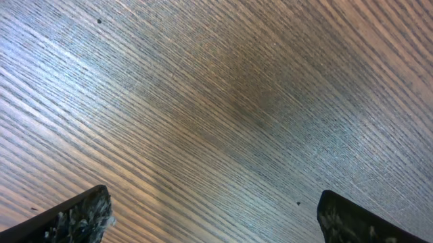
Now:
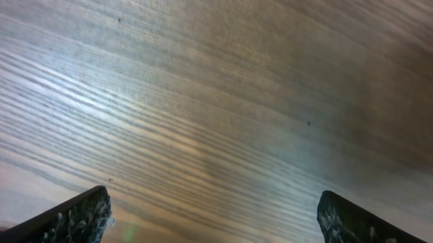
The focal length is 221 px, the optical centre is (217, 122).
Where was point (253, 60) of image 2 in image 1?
[256, 118]
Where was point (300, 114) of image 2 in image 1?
[292, 190]
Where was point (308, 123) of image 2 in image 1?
[298, 202]
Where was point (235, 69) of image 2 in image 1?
[231, 122]
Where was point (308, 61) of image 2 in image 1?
[319, 137]
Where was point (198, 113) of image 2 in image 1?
[172, 159]
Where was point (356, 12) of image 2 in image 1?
[387, 99]
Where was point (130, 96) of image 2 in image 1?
[89, 118]
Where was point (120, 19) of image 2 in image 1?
[101, 21]
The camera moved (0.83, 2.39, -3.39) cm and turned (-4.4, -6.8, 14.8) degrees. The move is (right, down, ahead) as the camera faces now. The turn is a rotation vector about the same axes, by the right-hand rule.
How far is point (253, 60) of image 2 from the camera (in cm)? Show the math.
Match in image 1: (256, 118)
Lens distortion: small
Corrected for the turn = (256, 118) rotated by (4.4, 6.8, -14.8) degrees = (279, 87)
Disparity in y = 87 − 60 = 27 px
Pixels from centre = 87 − 122 = -35 px
Depth = (focal length × move down − pixels from centre × move ahead) / disparity = (221 × 2.39 − (-35) × (-3.39)) / 27 = (528.19 − 118.65) / 27 = 409.54 / 27 = 15.2 cm
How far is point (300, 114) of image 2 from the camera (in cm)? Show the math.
Match in image 1: (292, 190)
Lens distortion: small
Corrected for the turn = (292, 190) rotated by (4.4, 6.8, -14.8) degrees = (334, 150)
Disparity in y = 150 − 114 = 36 px
Pixels from centre = 150 − 122 = 28 px
Depth = (focal length × move down − pixels from centre × move ahead) / disparity = (221 × 2.39 − 28 × (-3.39)) / 36 = (528.19 − (-94.92)) / 36 = 623.11 / 36 = 17.3 cm
